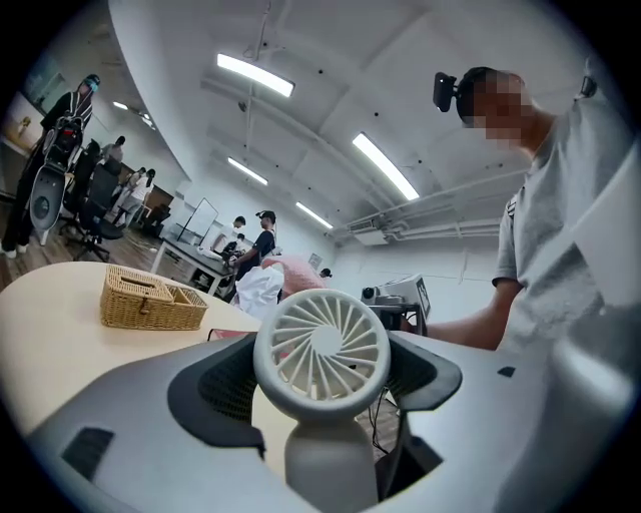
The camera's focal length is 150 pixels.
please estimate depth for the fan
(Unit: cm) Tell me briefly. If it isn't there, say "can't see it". The fan appears at a camera distance of 9 centimetres.
